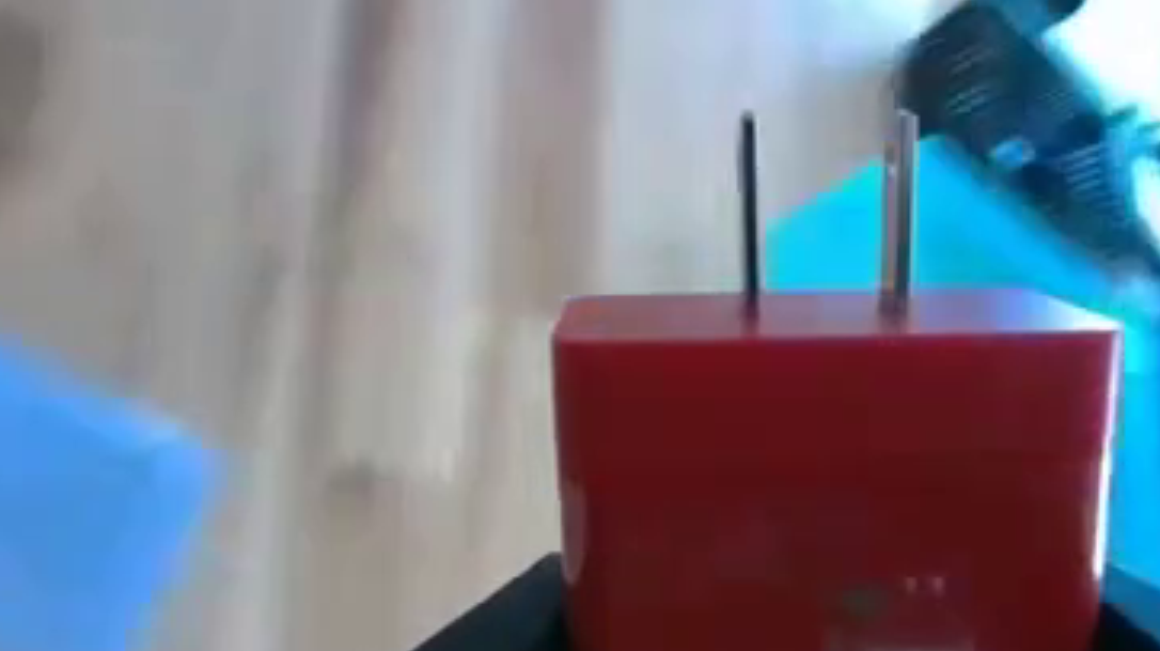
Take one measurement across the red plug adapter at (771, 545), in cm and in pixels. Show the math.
Physical span ≈ 4.4 cm
Edge pixels: (564, 559), (1102, 524)
Span in pixels = √((1102 - 564)² + (559 - 524)²) = 539 px
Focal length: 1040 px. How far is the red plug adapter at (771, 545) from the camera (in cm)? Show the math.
Distance from the camera = focal length × physical span / span in pixels = 1040 × 4.4 / 539 = 8.5 cm
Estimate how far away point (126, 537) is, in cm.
17.1
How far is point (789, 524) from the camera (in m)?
0.084
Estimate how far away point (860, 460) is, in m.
0.083
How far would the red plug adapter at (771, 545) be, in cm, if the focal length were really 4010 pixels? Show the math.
Distance from the camera = focal length × physical span / span in pixels = 4010 × 4.4 / 539 = 32.7 cm
